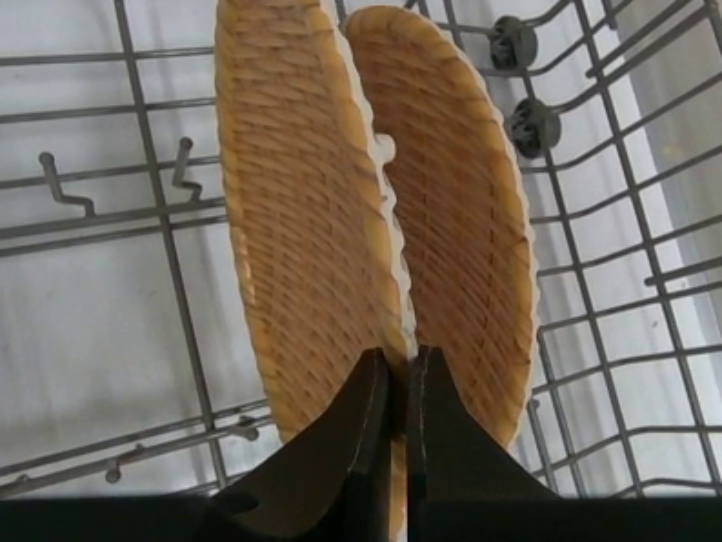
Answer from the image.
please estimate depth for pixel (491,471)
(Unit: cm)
8.2 cm.
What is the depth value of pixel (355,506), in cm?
7.4 cm.
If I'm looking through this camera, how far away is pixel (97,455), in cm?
33.4 cm.
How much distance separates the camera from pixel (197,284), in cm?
36.2 cm.
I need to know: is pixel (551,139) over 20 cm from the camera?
Yes.
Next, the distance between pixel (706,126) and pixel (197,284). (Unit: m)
0.336 m.
